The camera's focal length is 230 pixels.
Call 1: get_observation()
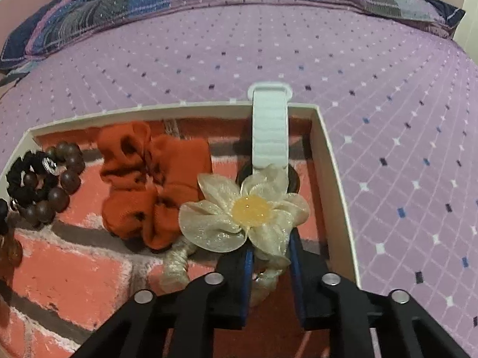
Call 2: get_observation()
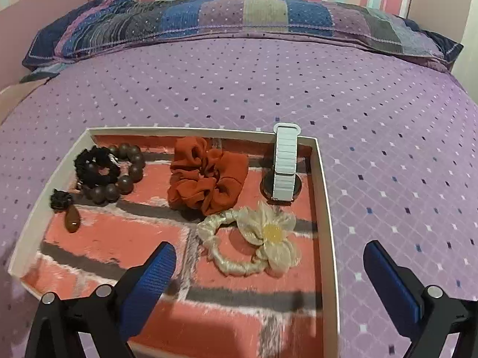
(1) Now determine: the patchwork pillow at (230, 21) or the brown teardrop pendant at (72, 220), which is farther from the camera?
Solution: patchwork pillow
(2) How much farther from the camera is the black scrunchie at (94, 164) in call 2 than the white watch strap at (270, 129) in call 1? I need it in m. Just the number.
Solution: 0.102
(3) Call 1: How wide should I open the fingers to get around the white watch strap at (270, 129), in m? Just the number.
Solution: 0.021
